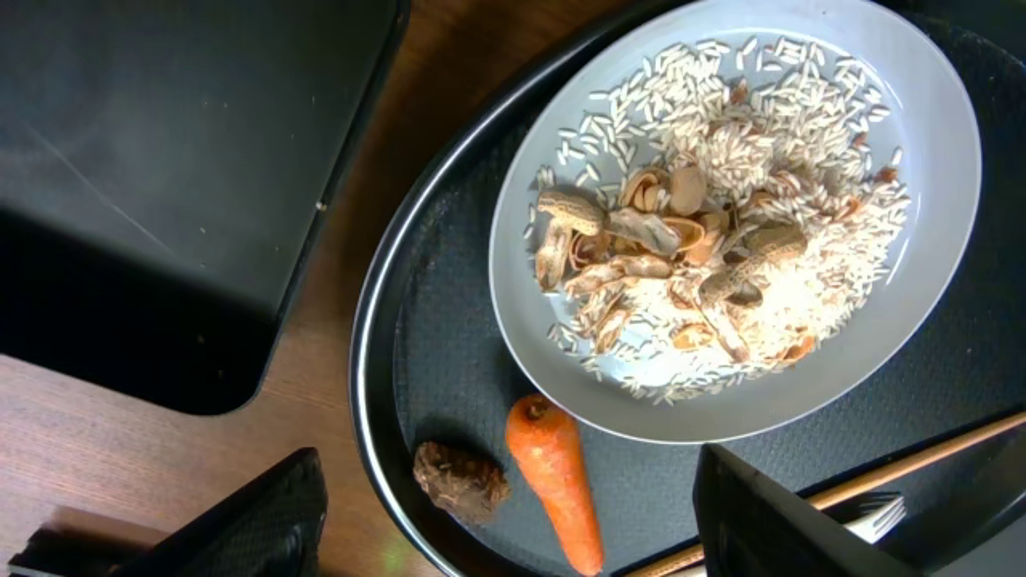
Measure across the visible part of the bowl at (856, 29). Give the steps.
Real span: about 18.0 cm
Edges: (492, 221), (972, 221)
Span in the image = 972 - 492 = 480 px
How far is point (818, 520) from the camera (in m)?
0.07
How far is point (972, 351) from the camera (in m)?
0.25
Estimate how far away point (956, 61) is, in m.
0.19
